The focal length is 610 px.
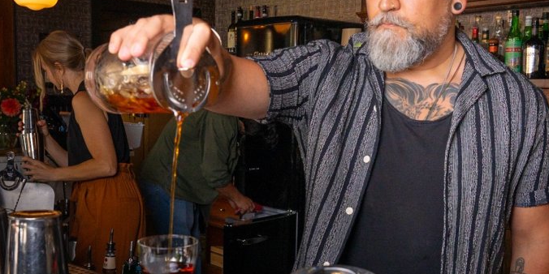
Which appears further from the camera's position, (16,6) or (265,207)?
(16,6)

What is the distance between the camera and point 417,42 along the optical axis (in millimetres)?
1342

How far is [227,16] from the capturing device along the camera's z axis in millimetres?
5634

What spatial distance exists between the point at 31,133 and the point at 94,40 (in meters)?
5.20

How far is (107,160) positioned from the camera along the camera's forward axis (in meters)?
2.83

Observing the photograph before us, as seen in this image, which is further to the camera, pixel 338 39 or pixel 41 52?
pixel 338 39

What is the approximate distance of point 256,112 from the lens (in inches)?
56.0

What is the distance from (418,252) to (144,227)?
1.94 meters

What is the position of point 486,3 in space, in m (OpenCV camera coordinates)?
(1.14, -0.72, 3.31)

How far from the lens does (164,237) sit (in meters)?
1.06

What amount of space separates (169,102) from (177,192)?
2519mm

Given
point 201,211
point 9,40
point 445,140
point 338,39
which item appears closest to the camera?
point 445,140

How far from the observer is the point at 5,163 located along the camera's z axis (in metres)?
3.37

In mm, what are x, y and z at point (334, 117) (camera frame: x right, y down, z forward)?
(142, -48, 1455)

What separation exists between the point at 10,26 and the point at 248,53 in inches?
143

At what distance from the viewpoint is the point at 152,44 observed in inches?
37.3

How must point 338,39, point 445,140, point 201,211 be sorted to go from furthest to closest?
point 338,39 → point 201,211 → point 445,140

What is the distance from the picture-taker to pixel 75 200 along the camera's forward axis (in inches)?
117

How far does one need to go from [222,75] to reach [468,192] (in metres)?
0.61

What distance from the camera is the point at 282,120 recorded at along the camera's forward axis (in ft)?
4.96

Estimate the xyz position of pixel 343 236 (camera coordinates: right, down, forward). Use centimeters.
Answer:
(16, 23, 141)

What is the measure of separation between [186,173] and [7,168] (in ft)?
3.40

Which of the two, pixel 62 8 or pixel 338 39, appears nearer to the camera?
pixel 338 39
